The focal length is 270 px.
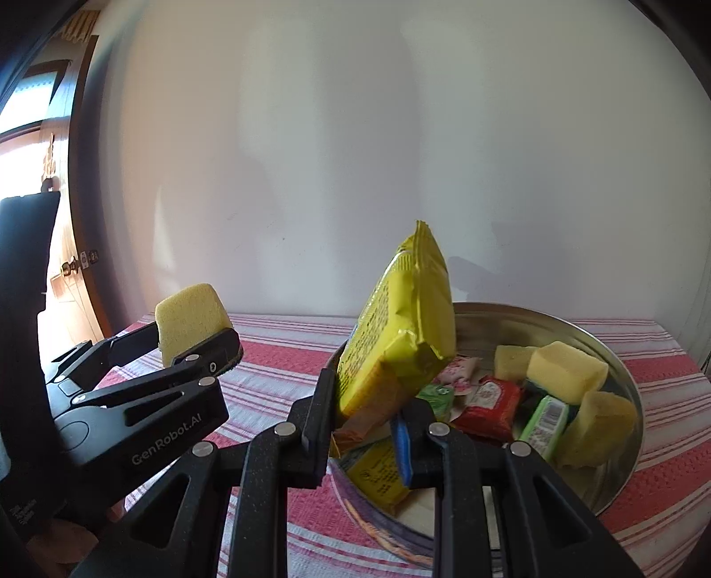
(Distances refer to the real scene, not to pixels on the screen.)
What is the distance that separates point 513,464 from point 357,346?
0.216 feet

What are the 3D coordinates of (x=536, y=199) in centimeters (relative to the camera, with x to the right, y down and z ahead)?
(21.1, -12.6, 26.0)

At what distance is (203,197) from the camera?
1.421 feet

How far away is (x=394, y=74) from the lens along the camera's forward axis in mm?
253

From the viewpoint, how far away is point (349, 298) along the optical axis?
40.2 centimetres

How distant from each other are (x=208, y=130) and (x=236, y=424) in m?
0.490

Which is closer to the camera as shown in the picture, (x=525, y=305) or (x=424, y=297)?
(x=424, y=297)

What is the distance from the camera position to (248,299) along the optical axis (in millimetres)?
480

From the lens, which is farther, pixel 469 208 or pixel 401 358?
pixel 469 208

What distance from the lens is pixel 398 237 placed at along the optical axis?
0.343m

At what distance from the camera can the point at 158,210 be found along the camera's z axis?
499mm

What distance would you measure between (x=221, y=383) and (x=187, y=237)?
0.397m

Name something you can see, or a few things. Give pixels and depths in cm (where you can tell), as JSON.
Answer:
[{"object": "yellow snack packet", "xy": [400, 329], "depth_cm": 6.5}, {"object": "sponge", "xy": [189, 318]}]

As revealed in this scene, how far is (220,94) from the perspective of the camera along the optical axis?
336 mm

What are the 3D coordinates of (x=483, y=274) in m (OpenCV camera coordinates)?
(0.157, -0.039, 0.322)

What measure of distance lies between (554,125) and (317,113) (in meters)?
0.310

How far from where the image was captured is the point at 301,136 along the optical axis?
1.080ft

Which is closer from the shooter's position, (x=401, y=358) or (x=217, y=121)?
(x=401, y=358)
